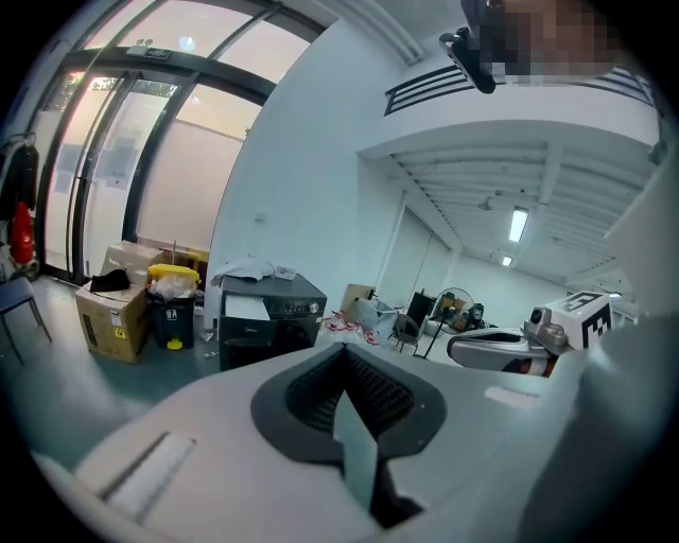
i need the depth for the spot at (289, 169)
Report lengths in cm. 133.4 cm
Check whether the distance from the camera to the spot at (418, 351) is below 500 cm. Yes
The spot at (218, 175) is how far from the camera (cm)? 121.8 cm
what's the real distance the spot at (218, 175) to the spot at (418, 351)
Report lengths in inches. 151.5 in
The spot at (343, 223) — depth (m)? 1.882 m
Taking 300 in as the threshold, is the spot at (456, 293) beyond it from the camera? No
